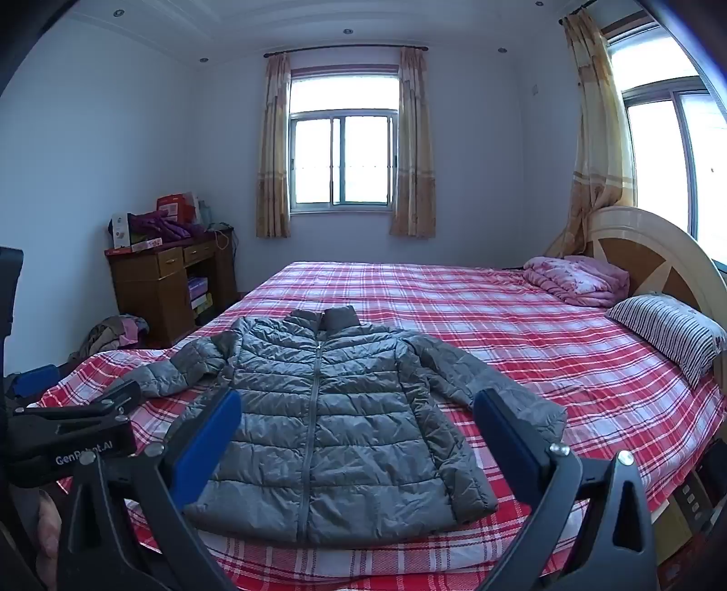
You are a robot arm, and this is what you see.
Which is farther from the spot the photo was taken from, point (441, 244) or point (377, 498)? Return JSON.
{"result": "point (441, 244)"}
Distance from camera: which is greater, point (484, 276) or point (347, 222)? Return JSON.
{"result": "point (347, 222)"}
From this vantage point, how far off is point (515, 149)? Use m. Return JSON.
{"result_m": 1.85}
